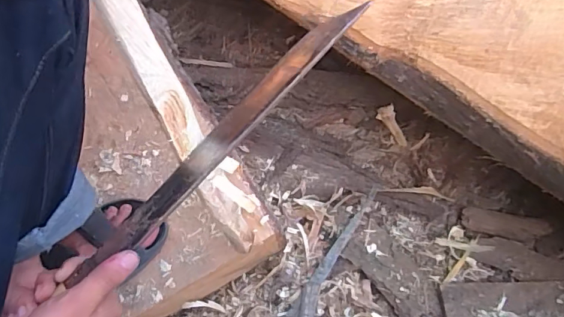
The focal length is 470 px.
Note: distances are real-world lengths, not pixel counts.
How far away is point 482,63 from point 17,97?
0.573 metres

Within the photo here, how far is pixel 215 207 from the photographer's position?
18.87 inches

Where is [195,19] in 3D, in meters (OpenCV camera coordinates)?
(-0.204, -0.322, 1.103)

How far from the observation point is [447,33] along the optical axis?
0.670m

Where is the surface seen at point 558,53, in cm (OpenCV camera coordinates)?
(34.9, -13.2, 63.7)

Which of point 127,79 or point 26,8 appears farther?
point 127,79

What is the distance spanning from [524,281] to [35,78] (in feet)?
2.666

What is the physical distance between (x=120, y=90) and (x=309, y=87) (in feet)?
1.241

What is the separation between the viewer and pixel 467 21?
2.170 feet

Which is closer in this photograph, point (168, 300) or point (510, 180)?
point (168, 300)

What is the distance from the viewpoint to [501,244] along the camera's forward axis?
863 mm

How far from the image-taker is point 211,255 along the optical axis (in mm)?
638

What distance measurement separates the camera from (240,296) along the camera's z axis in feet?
2.641

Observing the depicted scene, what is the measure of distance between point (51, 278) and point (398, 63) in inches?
21.36

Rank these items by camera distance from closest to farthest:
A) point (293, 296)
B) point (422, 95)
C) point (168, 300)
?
point (168, 300), point (422, 95), point (293, 296)

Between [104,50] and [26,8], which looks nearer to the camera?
[26,8]

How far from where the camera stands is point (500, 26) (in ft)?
2.138

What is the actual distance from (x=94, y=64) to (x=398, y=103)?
1.839ft

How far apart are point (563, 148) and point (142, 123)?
0.583 meters

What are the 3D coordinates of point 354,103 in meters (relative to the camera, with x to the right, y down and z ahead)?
(0.141, -0.106, 0.952)

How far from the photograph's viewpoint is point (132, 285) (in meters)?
0.630

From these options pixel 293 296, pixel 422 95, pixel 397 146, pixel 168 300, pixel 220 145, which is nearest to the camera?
pixel 220 145

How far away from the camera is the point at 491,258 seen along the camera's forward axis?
0.843 meters
